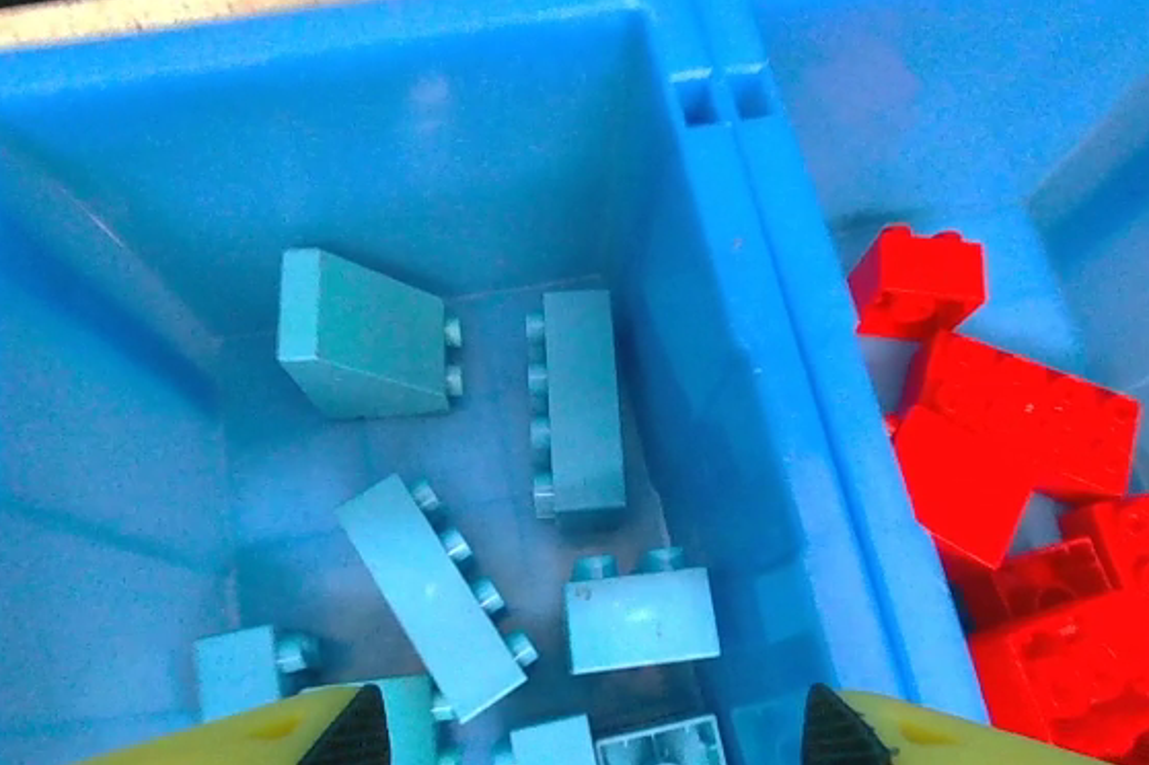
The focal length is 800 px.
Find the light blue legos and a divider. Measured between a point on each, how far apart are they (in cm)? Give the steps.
Light blue legos: at (430, 593), depth ≈ 20.1 cm
Divider: at (780, 418), depth ≈ 13.7 cm
Offset in the image plane ≈ 8.4 cm
Depth offset = 20.1 - 13.7 = 6.4 cm
Total distance = √(offset in the image plane² + depth offset²) = √(8.4² + 6.4²) = 10.6 cm
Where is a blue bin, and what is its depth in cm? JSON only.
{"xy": [340, 107], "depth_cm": 17.0}
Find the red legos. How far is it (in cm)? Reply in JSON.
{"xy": [1061, 585], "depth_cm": 21.6}
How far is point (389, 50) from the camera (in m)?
0.159
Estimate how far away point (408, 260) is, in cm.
22.9
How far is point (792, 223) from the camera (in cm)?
14.8
